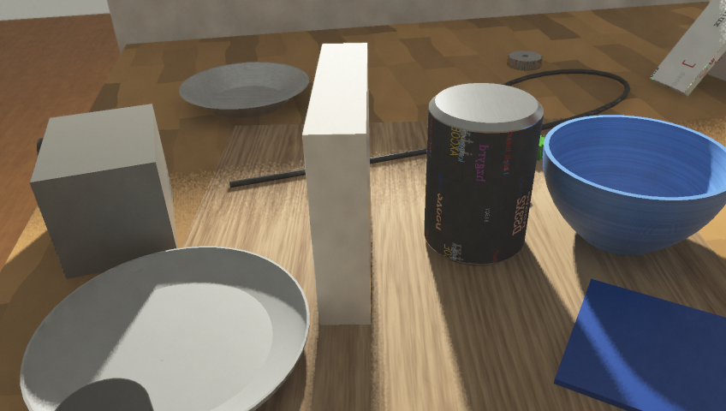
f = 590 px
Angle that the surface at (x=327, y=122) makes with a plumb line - 90°
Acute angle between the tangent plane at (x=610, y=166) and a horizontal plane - 60°
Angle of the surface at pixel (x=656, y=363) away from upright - 90°
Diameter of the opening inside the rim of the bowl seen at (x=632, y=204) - 11.8 centimeters
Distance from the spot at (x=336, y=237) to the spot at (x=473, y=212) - 10.4 centimeters
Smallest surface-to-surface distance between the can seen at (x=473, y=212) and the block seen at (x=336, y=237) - 4.0 centimeters
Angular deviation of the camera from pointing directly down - 57°
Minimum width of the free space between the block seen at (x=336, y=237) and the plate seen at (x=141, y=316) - 0.6 centimeters
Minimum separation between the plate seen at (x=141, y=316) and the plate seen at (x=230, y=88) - 22.8 centimeters
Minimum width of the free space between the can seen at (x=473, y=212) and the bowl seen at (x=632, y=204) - 0.9 centimeters
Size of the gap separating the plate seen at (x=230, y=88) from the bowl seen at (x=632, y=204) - 29.1 centimeters
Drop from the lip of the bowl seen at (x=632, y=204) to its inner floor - 6.4 centimeters
